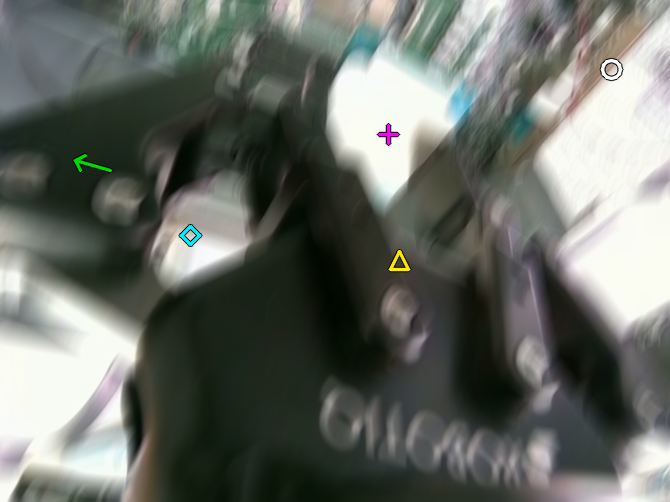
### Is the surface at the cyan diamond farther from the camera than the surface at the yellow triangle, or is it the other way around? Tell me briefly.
The surface at the cyan diamond, I'd say.

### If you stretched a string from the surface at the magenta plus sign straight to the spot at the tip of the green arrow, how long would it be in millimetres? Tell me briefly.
They're about 98 mm apart.

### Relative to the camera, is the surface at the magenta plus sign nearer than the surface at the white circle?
yep

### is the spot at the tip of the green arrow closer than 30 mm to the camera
nope

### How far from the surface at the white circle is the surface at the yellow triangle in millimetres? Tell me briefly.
Somewhere around 284 mm.

